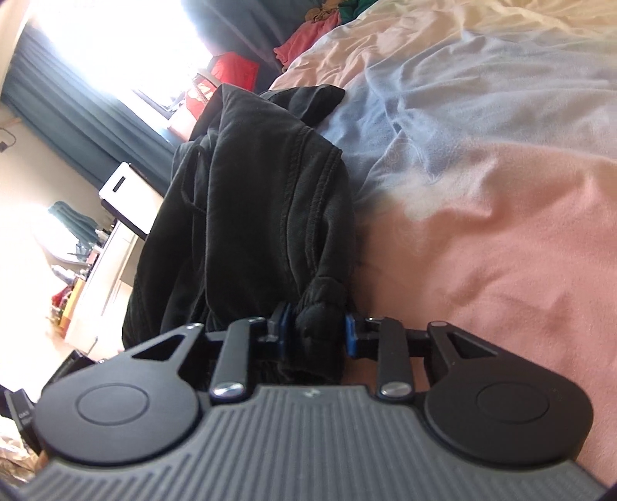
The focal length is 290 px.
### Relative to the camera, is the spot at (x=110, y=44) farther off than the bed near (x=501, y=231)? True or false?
True.

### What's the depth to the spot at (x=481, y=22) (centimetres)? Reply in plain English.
From the viewpoint of this photo, the spot at (x=481, y=22) is 25.8 cm away.

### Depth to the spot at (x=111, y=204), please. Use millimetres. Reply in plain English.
The spot at (x=111, y=204) is at a depth of 1220 mm.

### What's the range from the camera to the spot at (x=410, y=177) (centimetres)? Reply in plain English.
The spot at (x=410, y=177) appears at a camera distance of 19.7 cm.

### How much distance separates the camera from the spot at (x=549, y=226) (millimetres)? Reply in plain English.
From the lens, the spot at (x=549, y=226) is about 110 mm away.

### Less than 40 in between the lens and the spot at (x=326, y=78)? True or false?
True.

